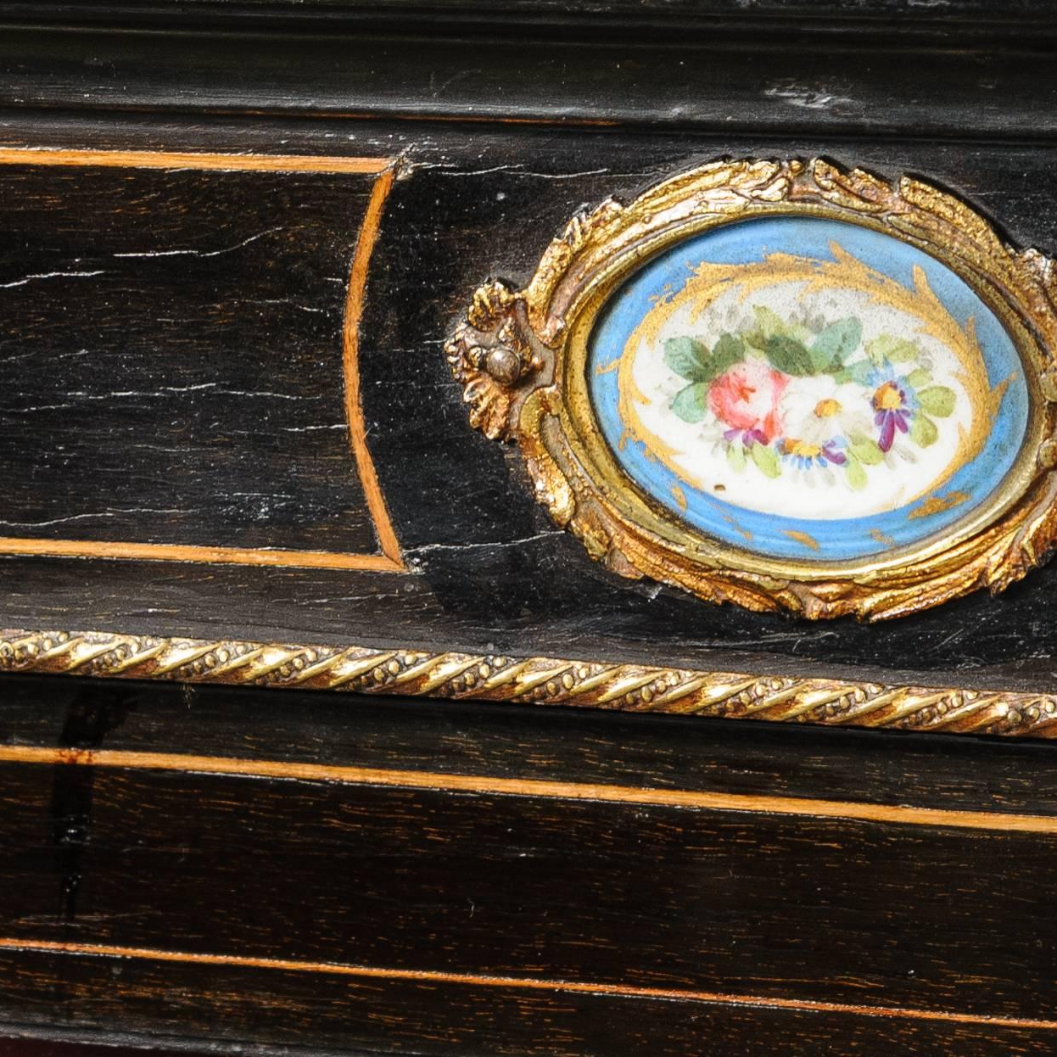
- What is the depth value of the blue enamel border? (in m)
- 0.309 m
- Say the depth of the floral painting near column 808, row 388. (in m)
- 0.301 m
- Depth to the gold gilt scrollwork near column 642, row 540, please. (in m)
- 0.312 m
